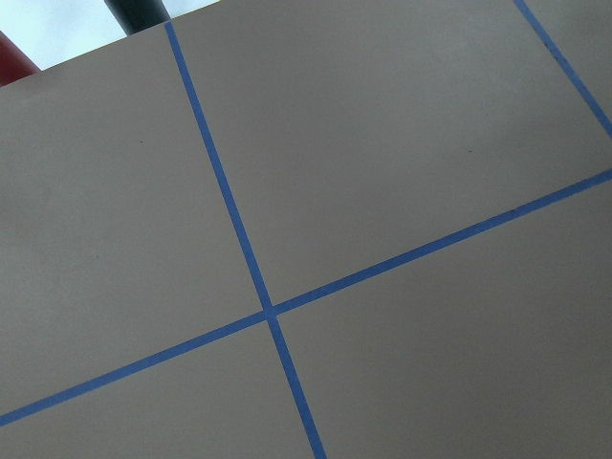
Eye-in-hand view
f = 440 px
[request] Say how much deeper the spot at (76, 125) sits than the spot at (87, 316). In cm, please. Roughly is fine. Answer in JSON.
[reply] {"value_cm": 7}
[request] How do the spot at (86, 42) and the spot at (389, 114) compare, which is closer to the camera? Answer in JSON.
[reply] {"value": "spot at (389, 114)"}
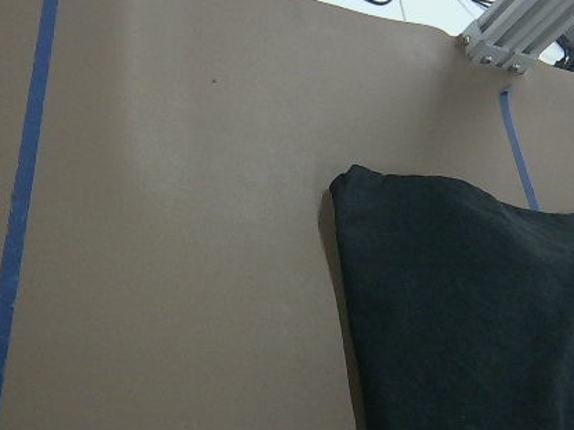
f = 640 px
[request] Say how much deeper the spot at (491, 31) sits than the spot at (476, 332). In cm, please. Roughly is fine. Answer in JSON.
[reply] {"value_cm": 14}
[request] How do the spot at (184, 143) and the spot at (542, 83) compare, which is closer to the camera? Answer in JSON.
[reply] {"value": "spot at (184, 143)"}
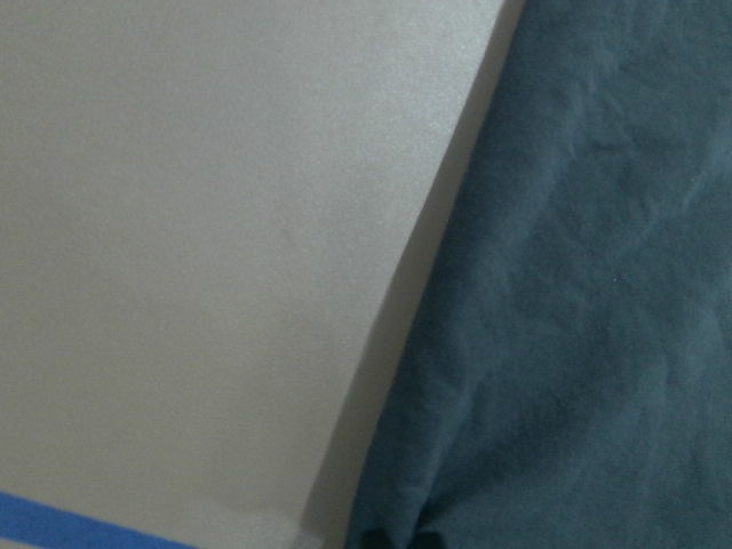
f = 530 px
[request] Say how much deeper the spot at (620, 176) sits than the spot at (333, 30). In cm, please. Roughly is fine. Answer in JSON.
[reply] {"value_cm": 5}
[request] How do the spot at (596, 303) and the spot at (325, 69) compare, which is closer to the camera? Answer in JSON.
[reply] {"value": "spot at (325, 69)"}
